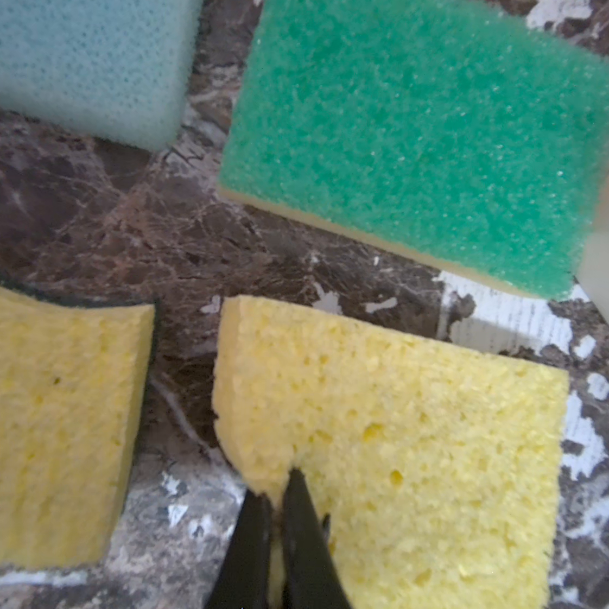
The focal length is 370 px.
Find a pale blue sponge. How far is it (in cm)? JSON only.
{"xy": [61, 40], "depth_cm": 8.5}
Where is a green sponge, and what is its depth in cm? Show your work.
Pixel: (426, 132)
Edge pixels: (250, 57), (602, 176)
Size in the image = √((602 − 250)² + (176 − 57)²) = 372 px
Actual size ≈ 11.3 cm
Depth = focal length × actual size / size in the image = 370 × 11.3 / 372 = 11.2 cm
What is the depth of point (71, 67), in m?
0.086
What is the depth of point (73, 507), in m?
0.096
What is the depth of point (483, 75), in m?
0.107
